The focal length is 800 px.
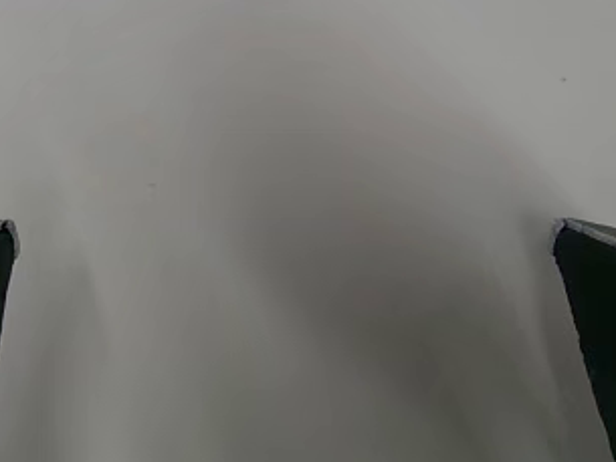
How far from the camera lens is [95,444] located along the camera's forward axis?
117 millimetres

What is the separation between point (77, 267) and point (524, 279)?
70 mm

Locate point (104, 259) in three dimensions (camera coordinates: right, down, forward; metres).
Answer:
(-0.034, 0.005, 0.129)

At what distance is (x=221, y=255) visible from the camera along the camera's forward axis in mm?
125

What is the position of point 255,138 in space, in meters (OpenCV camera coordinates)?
(-0.009, -0.016, 0.132)

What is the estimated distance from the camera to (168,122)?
13.8cm

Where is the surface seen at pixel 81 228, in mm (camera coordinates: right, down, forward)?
(-39, 0, 133)

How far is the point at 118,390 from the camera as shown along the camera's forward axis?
12.0cm

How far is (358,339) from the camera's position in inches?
4.54

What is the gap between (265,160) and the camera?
130 mm

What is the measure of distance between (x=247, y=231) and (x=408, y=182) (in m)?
0.03

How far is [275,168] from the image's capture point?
12.9 cm

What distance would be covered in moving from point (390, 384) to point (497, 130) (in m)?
0.04

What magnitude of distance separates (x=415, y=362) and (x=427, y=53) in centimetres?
5.1

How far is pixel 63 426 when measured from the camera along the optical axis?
119mm

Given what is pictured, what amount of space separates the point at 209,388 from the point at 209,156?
39 millimetres

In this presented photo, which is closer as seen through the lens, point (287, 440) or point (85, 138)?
point (287, 440)

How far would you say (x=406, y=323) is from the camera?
11.5cm
